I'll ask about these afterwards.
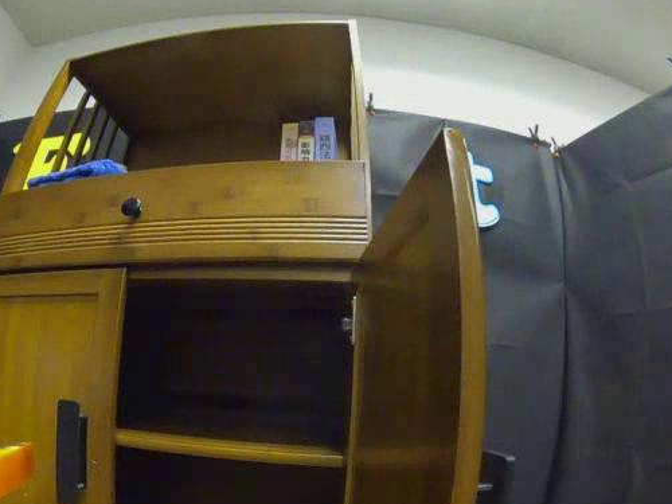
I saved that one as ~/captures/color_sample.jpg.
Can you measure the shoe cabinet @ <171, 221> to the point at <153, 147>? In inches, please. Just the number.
25.3
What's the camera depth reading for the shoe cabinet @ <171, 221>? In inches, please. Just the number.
19.7
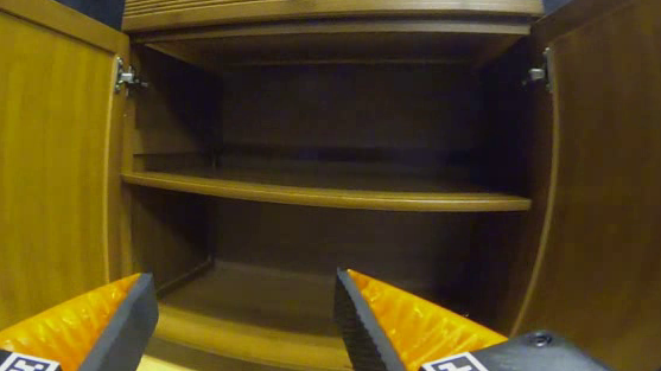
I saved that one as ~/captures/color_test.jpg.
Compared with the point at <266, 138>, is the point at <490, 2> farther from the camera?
no
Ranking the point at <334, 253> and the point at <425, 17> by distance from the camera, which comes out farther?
point at <334, 253>
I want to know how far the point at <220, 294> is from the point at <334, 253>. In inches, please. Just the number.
10.1
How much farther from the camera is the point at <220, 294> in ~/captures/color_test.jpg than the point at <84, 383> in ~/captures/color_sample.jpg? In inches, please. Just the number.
11.5
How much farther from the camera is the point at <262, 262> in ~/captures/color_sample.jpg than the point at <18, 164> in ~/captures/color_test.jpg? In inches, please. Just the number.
6.6
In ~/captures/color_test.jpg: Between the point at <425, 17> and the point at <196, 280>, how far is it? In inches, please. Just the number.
27.6
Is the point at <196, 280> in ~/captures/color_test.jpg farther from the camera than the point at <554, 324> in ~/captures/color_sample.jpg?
no
